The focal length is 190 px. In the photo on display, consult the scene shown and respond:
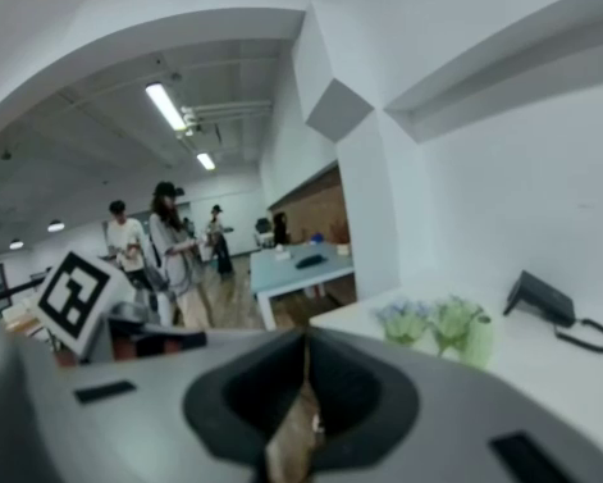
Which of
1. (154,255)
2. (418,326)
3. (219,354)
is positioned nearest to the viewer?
(219,354)

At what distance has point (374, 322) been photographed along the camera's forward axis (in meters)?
0.531

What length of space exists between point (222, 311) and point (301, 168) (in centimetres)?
210.7

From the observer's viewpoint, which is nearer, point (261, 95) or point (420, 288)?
point (420, 288)

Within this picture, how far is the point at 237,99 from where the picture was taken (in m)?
2.799

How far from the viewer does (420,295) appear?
60.9cm

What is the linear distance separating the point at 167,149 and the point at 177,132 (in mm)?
1862

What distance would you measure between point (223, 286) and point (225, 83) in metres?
3.478

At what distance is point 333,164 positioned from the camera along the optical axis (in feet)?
4.387

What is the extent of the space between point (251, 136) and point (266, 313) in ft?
13.903

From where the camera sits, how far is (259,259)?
1.721m

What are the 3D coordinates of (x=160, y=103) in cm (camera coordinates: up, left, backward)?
(176.4, 183.0, -183.0)

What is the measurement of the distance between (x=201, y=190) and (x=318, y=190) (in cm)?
466.2

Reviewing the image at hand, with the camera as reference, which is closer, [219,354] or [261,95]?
[219,354]

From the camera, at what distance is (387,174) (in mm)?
686

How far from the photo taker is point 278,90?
2.127m

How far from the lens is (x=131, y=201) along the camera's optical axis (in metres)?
4.612

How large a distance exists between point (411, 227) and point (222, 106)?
9.834 ft

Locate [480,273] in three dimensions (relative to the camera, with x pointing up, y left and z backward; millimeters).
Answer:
(-122, -649, -546)

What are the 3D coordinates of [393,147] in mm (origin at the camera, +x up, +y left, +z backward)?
(367, -363, -669)

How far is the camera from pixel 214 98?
2.611 metres

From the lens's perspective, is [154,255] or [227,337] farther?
[154,255]

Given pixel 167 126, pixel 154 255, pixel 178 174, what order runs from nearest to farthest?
pixel 154 255 → pixel 167 126 → pixel 178 174
